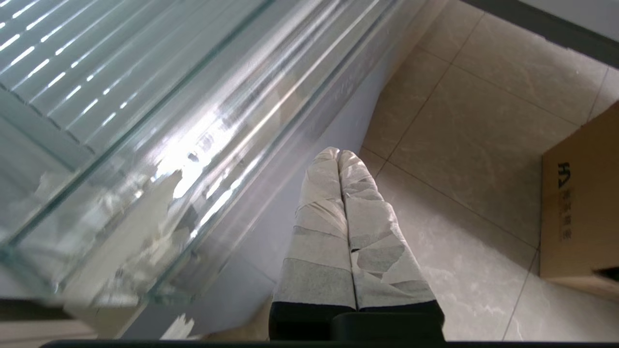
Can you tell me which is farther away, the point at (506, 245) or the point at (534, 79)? Looks like the point at (534, 79).
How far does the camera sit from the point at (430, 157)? Estimated at 126.9 centimeters.
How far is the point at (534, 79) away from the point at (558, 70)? Roughly 13.1 centimeters.
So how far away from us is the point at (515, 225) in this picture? That's 114.0 centimeters.
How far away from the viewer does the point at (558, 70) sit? About 144.9 centimeters.
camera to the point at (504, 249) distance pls It's roughly 110.4 centimeters from the lens.
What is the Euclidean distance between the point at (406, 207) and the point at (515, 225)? That's roughly 39.1 centimeters.
